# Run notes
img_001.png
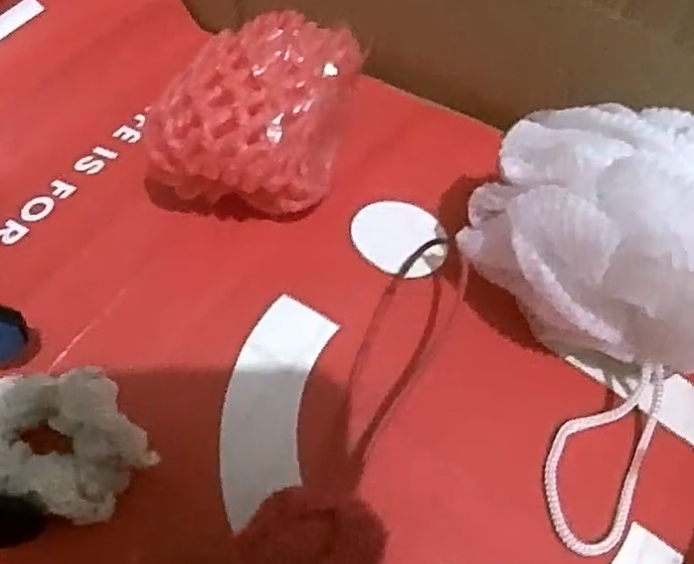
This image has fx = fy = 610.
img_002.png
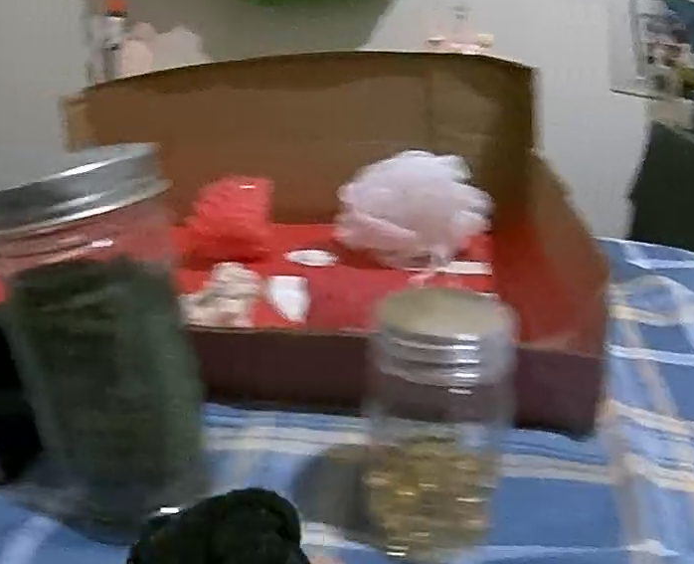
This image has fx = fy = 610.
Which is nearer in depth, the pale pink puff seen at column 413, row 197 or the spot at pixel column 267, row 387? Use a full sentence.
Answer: Depth-wise, of the pale pink puff seen at column 413, row 197 and the spot at pixel column 267, row 387, the nearer is the spot at pixel column 267, row 387.
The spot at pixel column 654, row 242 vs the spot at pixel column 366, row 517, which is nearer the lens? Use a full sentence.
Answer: Between the spot at pixel column 654, row 242 and the spot at pixel column 366, row 517, the lens is nearest to the spot at pixel column 366, row 517.
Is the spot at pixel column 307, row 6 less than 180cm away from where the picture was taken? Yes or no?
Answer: Yes.
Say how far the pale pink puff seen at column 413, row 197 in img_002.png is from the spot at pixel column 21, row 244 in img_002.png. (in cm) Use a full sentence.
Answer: The distance from the pale pink puff seen at column 413, row 197 in img_002.png to the spot at pixel column 21, row 244 in img_002.png is 27.1cm.
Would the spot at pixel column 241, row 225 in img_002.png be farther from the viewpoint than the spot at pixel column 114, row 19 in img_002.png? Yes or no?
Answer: No.
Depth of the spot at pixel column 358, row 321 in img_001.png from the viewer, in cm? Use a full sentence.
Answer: The picture puts the spot at pixel column 358, row 321 in img_001.png at a depth of 17.6cm.
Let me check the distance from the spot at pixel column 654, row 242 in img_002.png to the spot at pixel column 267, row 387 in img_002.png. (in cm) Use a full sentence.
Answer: Measured in 3D, the distance from the spot at pixel column 654, row 242 in img_002.png to the spot at pixel column 267, row 387 in img_002.png is 118.2cm.
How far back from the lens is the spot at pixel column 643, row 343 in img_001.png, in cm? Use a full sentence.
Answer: The distance from the camera to the spot at pixel column 643, row 343 in img_001.png is 14.4cm.
